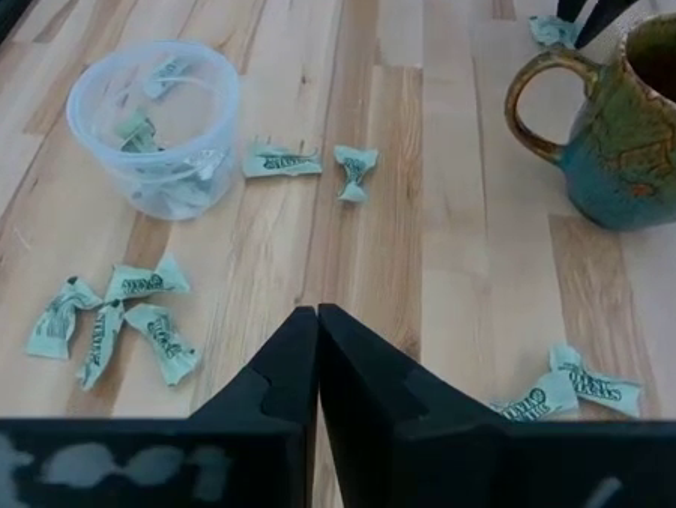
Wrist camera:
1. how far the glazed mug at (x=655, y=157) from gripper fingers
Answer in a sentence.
Distance is 25.6 cm.
